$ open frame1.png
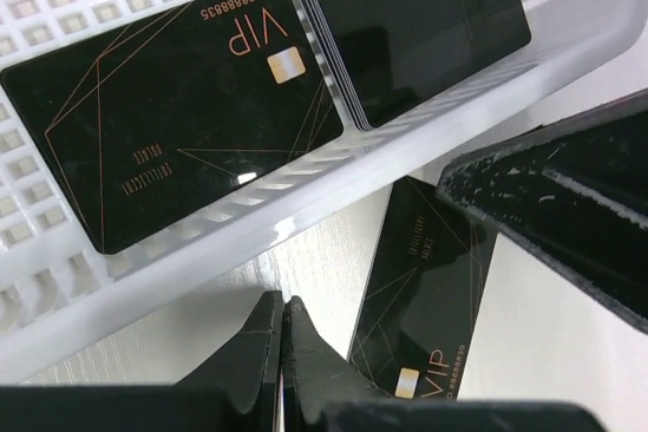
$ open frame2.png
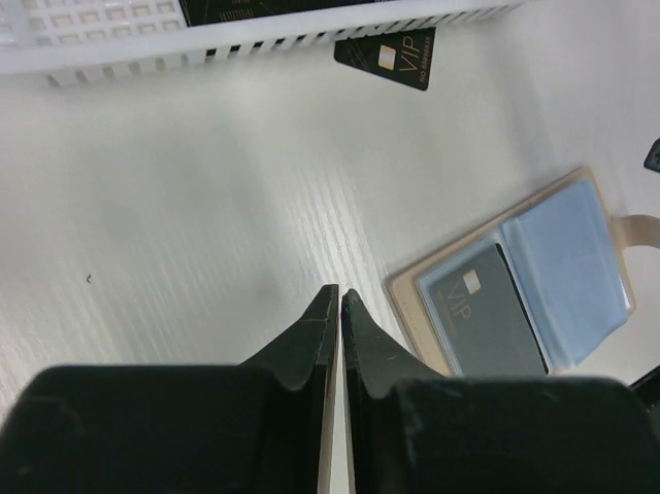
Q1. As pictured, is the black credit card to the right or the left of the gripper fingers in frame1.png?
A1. left

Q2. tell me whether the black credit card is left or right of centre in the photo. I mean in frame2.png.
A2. right

